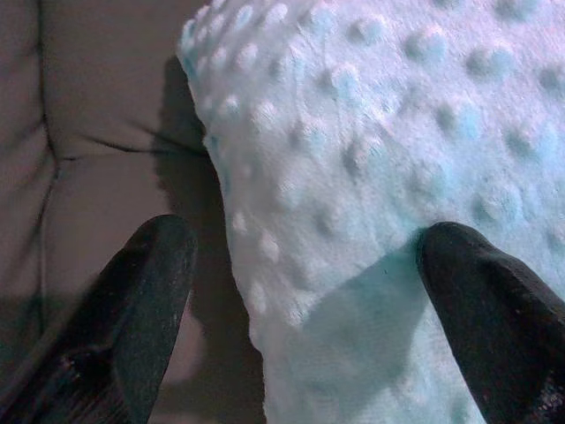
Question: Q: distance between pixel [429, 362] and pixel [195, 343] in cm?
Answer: 12.6

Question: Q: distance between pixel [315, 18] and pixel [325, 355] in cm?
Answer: 10.9

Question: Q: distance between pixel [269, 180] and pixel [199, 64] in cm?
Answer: 8.8

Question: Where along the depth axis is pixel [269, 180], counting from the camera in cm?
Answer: 11.7

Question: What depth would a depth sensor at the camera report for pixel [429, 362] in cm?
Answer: 10.1

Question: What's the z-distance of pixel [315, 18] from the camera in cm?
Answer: 12.1

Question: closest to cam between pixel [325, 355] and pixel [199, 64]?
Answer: pixel [325, 355]

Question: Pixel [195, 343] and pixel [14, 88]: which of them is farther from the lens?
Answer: pixel [14, 88]

